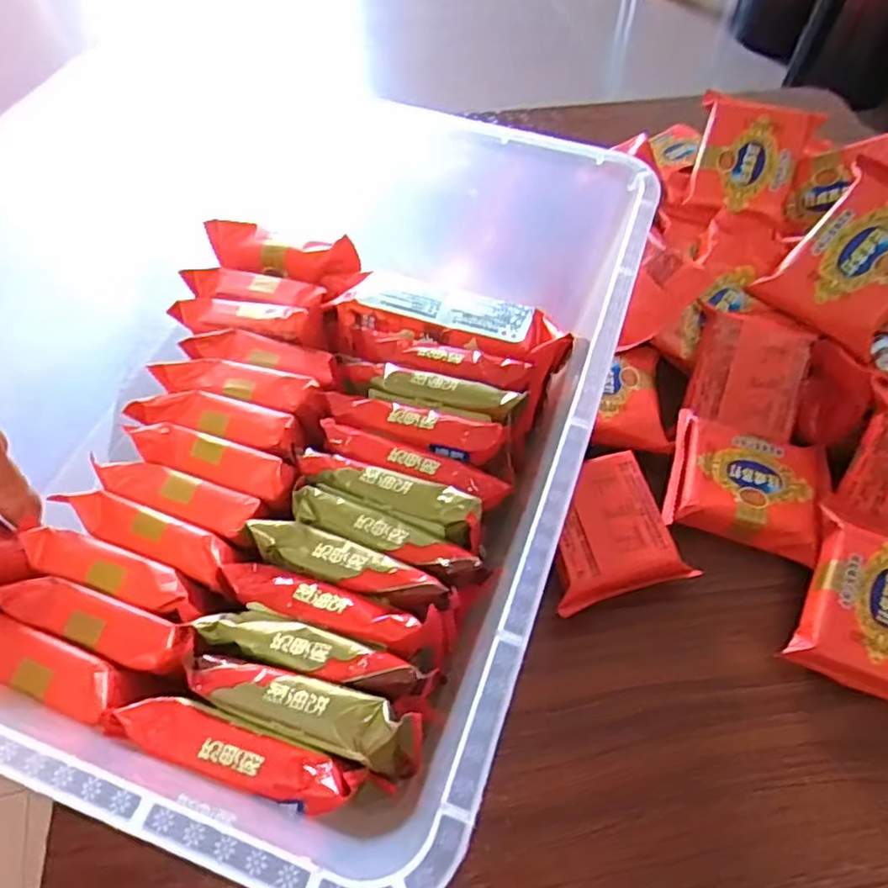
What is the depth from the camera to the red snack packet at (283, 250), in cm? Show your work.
Edge pixels: (209, 242), (360, 263)
Physical size parallel to the image plane ≈ 8.8 cm
Size in pixels = √((360 − 209)² + (263 − 242)²) = 152 px
Focal length ≈ 670 px
Depth = focal length × physical size ÷ size in pixels = 670 × 8.8 ÷ 152 = 38.8 cm
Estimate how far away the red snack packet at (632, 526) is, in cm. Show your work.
Edge pixels: (558, 615), (699, 570)
Physical size parallel to the image plane ≈ 7.4 cm
Size in pixels = √((699 − 558)² + (615 − 570)²) = 148 px
Depth = focal length × physical size ÷ size in pixels = 670 × 7.4 ÷ 148 = 33.5 cm
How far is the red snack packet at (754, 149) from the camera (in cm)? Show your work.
Edge pixels: (702, 100), (820, 126)
Physical size parallel to the image plane ≈ 7.3 cm
Size in pixels = √((820 − 702)² + (126 − 100)²) = 121 px
Depth = focal length × physical size ÷ size in pixels = 670 × 7.3 ÷ 121 = 40.4 cm
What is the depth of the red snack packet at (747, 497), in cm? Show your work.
Edge pixels: (671, 466), (820, 510)
Physical size parallel to the image plane ≈ 8.1 cm
Size in pixels = √((820 − 671)² + (510 − 466)²) = 155 px
Depth = focal length × physical size ÷ size in pixels = 670 × 8.1 ÷ 155 = 35.0 cm
